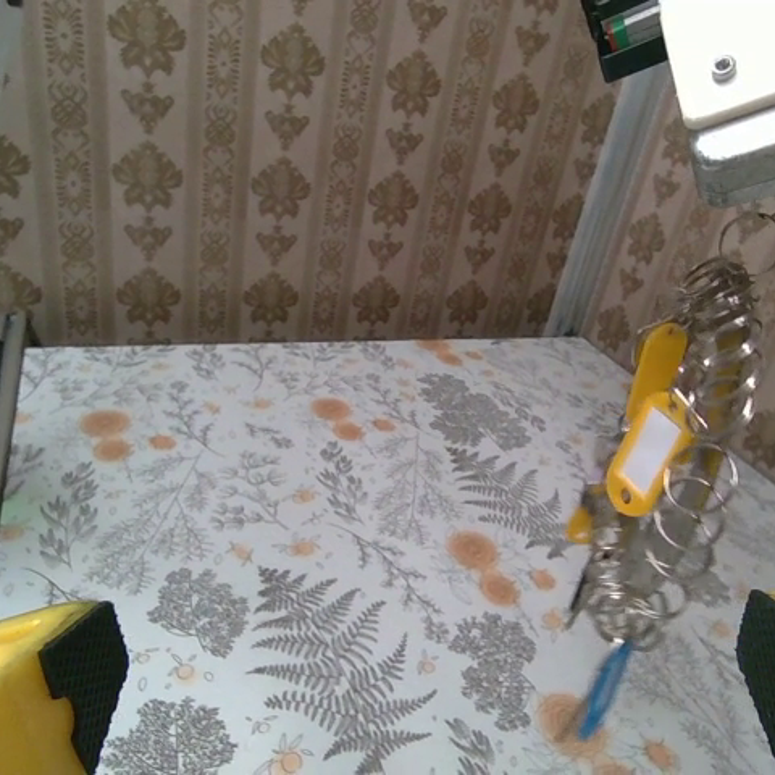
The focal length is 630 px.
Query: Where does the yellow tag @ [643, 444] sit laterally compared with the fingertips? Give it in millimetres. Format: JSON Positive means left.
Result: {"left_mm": -76}
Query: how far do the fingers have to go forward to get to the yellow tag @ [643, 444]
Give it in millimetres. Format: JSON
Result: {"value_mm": 120}
